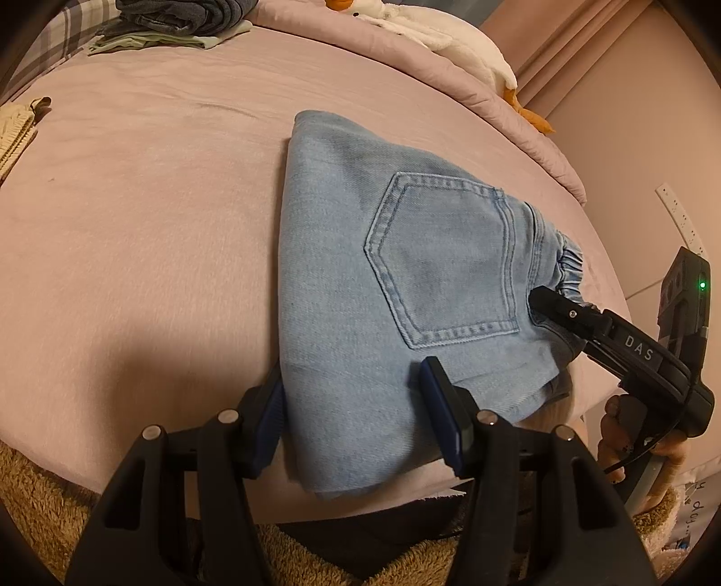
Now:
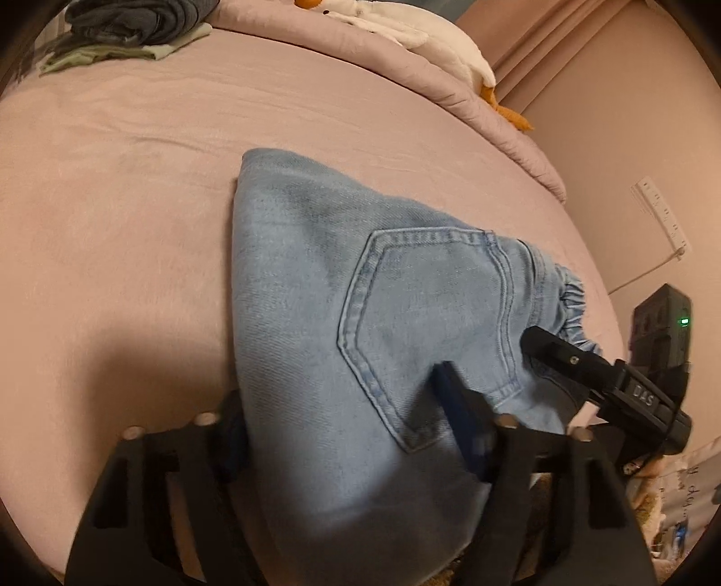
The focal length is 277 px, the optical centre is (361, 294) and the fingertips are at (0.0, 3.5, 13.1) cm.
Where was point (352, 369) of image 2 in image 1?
[374, 268]
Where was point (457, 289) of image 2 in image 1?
[466, 228]
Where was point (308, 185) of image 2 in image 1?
[348, 137]
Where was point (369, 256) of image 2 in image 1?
[393, 190]
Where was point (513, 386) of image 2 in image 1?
[512, 325]
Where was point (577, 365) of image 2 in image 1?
[576, 319]
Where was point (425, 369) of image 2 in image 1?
[434, 282]
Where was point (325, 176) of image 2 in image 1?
[362, 132]
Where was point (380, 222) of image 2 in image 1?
[402, 166]
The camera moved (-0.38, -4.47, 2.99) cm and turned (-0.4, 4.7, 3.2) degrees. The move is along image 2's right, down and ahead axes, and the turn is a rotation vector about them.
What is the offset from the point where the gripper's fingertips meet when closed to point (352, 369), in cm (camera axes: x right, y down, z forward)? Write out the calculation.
In image 1: (374, 268)
Lens distortion: small
Corrected for the turn = (374, 268) rotated by (0.4, -4.7, -3.2) degrees = (350, 266)
Shift in y = 266 - 369 = -103 px
Pixels from centre = 266 - 294 = -28 px
Depth = (focal length · move down - pixels from centre · move ahead) / shift = (277 · (-4.47) - (-28) · 2.99) / (-103) = (-1238.19 - (-83.72)) / (-103) = -1154.47 / (-103) = 11.2 cm
Right of the camera = (x - centre x) · depth / focal length = (352 - 361) · 11.2 / 277 = -0.4 cm
Down from the camera = (y - centre y) · depth / focal length = (369 - 294) · 11.2 / 277 = 3.0 cm
Offset = (right, down, depth) - fingertips = (-0.4, 3.0, 11.2) - (0.0, 3.5, 13.1) = (-0.4, -0.5, -1.9) cm
Is that point where the fingertips would close? yes
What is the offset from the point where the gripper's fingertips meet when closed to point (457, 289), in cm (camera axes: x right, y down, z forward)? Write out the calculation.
In image 1: (466, 228)
Lens distortion: too large to triangulate
Depth ≈ 12.9 cm
Right of the camera ≈ 4.7 cm
Down from the camera ≈ -0.2 cm
Offset = (right, down, depth) - fingertips = (4.7, -0.2, 12.9) - (0.0, 3.5, 13.1) = (4.7, -3.7, -0.2) cm
Is that point where the fingertips would close? no
